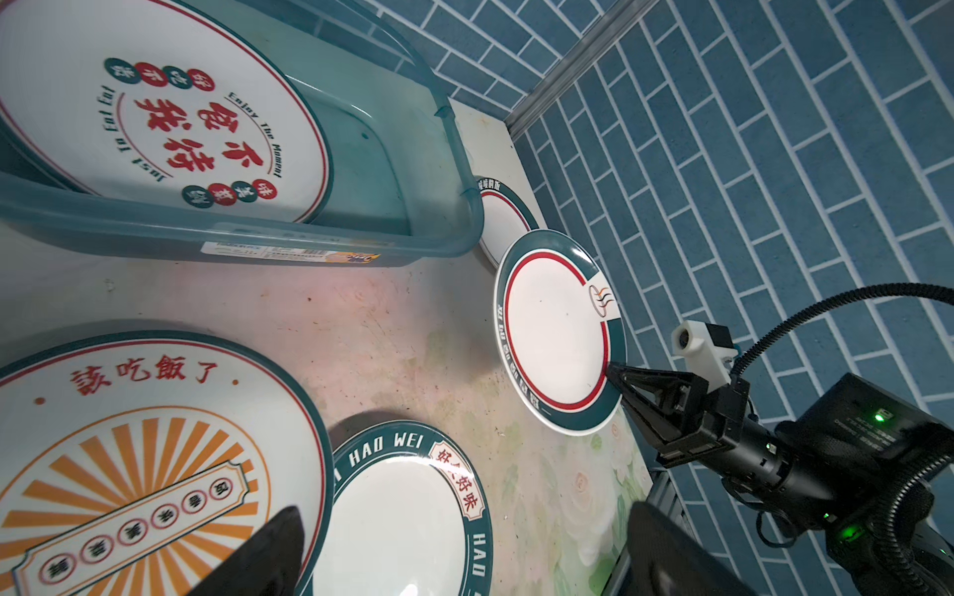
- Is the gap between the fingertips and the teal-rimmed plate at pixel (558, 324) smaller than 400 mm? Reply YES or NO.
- YES
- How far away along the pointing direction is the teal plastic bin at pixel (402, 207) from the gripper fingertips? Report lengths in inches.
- 13.7 in
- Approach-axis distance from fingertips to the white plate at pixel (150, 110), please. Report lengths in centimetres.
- 21.5 cm
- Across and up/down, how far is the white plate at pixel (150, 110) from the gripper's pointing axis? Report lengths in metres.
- left by 0.226 m; up by 0.106 m
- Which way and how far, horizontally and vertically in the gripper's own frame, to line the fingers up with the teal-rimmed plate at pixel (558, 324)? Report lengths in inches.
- right by 3.4 in; down by 2.4 in
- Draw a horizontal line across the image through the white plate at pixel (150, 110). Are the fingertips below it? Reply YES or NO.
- YES
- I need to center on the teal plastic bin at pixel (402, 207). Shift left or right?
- left
